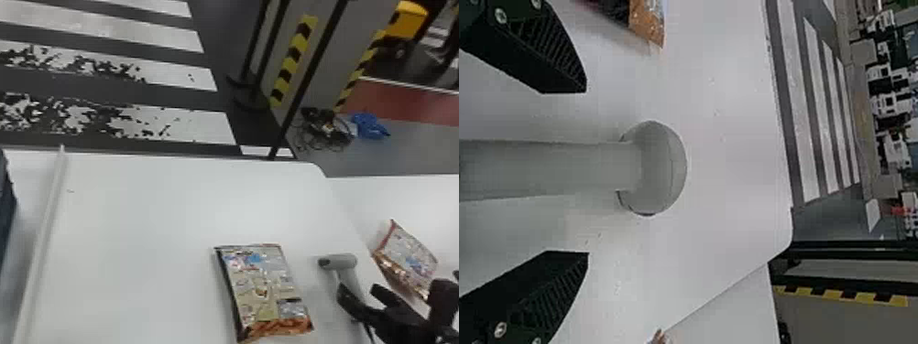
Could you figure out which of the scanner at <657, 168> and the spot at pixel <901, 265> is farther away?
the spot at pixel <901, 265>
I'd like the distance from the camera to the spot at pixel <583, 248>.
approx. 23.3 centimetres
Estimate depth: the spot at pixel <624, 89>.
approx. 28.3 centimetres
